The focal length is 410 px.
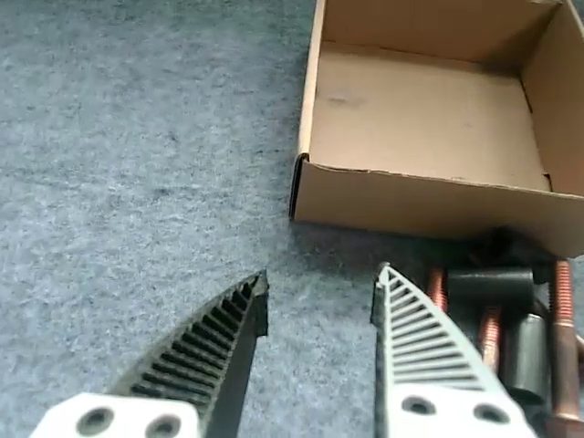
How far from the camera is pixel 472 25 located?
0.894 feet

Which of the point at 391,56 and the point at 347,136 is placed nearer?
the point at 347,136

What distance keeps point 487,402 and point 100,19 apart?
313 millimetres

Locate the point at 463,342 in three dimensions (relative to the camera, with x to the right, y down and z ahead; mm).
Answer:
(40, 29, 97)

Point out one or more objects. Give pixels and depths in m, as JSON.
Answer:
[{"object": "empty cardboard box", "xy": [411, 195], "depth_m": 0.177}]

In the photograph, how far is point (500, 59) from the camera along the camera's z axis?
0.284 metres

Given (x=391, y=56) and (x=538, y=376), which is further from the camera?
(x=391, y=56)

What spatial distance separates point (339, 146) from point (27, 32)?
0.219 meters

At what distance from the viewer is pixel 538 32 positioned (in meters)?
0.264

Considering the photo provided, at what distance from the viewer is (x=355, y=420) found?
163mm

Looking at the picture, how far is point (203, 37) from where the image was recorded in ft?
0.916

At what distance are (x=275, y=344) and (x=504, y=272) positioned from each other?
102mm

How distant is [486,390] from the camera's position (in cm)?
8.3

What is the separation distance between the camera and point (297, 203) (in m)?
0.192

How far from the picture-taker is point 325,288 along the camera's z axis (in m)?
0.191

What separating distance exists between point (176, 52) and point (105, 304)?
6.74 inches

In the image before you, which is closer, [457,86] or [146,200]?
[146,200]

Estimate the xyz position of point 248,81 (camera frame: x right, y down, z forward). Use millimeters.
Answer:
(-27, -87, 260)
